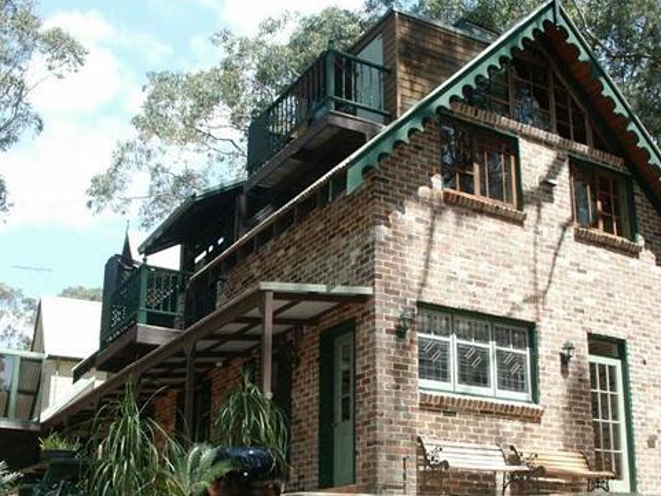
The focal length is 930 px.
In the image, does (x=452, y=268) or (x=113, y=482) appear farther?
(x=452, y=268)

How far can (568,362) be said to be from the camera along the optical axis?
12235 millimetres

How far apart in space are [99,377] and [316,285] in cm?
1423

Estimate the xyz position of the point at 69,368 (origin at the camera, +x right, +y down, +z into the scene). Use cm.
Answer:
(-650, 301, 2310)

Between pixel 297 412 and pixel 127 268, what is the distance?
16.7 ft

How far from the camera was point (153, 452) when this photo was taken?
8674 mm

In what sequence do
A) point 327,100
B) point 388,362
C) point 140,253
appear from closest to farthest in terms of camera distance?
1. point 388,362
2. point 327,100
3. point 140,253

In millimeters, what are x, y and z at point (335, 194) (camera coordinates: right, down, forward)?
(69, -677, 11710)

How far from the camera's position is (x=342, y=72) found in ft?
43.2

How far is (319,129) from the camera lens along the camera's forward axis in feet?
41.3

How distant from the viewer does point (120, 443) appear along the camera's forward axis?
8.64 m

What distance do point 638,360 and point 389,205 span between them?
4.67 m

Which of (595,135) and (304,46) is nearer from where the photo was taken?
(595,135)

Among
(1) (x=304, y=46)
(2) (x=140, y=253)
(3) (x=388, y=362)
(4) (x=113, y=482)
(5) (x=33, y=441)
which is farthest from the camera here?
(1) (x=304, y=46)

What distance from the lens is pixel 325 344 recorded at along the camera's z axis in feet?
38.1

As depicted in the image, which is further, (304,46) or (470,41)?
(304,46)

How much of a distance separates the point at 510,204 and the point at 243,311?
438 cm

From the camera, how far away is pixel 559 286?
12.6 m

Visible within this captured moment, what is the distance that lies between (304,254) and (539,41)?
4880 mm

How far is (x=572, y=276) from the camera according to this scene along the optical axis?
1281 cm

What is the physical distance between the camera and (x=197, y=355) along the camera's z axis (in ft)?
44.2

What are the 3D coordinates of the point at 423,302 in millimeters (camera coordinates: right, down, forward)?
(1128, 663, 11182)

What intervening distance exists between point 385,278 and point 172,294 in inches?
210
